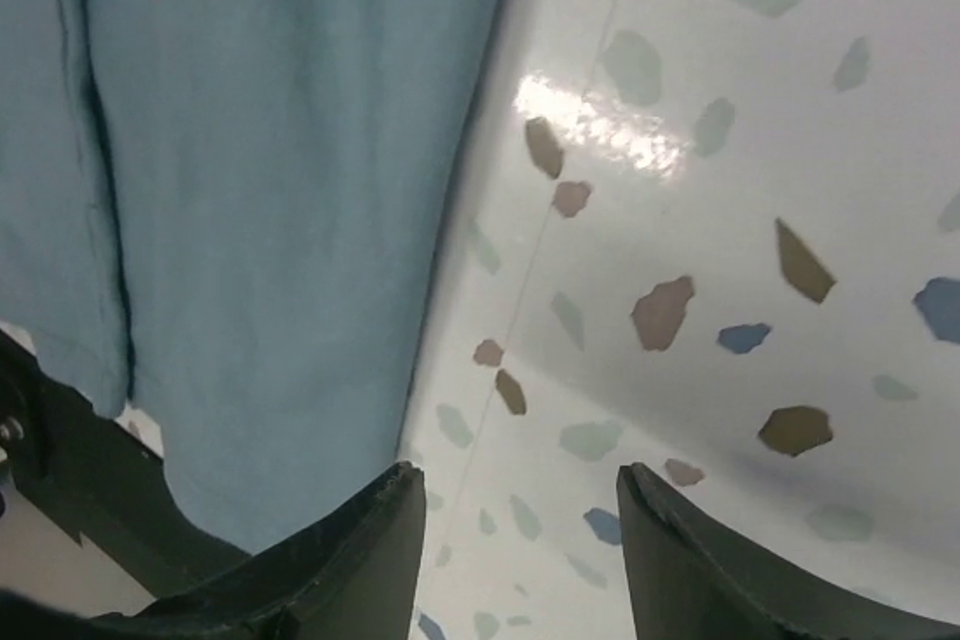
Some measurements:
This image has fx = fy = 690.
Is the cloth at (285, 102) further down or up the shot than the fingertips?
In the shot, the cloth at (285, 102) appears further up.
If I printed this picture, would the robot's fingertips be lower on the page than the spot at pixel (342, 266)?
Yes.
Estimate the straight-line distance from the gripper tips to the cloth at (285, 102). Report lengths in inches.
Around 4.9 inches to the cloth at (285, 102).
